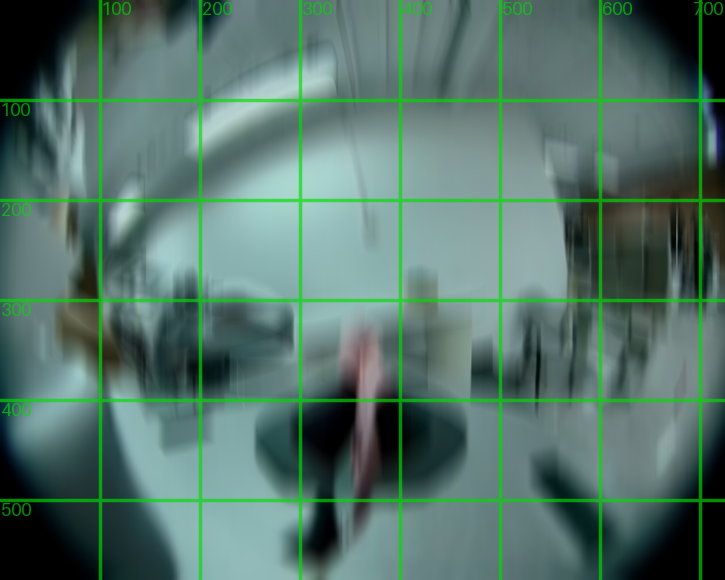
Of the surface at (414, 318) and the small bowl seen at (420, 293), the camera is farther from the small bowl seen at (420, 293).
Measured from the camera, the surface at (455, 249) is one hundred twenty-one centimetres away.
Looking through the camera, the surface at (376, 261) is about one hundred twenty-eight centimetres away.
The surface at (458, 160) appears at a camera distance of one hundred ten centimetres.
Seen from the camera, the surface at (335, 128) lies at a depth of one hundred fifteen centimetres.
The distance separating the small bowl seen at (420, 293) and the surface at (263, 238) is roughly one hundred thirty-four centimetres.
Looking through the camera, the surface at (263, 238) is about one hundred thirty-three centimetres away.
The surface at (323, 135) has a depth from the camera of one hundred seventeen centimetres.
